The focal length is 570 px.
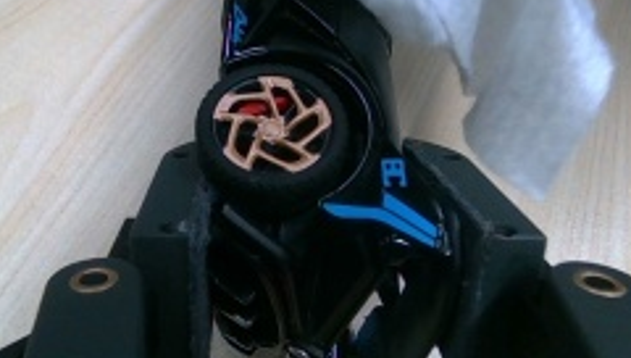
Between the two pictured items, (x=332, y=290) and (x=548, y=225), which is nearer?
(x=332, y=290)

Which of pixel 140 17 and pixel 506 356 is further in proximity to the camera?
pixel 140 17

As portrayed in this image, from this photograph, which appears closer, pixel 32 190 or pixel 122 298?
pixel 122 298

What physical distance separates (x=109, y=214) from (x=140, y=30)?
6.3cm

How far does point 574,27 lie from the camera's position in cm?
9.3

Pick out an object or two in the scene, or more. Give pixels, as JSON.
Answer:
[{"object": "black toy car", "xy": [308, 80]}, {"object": "copper-spoked wheel", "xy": [272, 130]}]

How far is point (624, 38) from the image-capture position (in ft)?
0.642

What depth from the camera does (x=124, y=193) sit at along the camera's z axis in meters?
0.143

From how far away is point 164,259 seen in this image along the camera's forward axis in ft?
0.227

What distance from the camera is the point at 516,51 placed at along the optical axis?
0.098m

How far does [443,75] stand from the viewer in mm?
177

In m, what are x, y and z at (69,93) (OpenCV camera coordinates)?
(-0.070, -0.024, 0.155)

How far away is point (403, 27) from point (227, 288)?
50 mm

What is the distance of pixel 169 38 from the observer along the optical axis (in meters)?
0.170

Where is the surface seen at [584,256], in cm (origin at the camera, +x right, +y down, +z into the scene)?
(6.8, 1.9, 15.3)

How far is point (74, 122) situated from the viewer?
0.494 ft

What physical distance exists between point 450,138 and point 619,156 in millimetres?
48
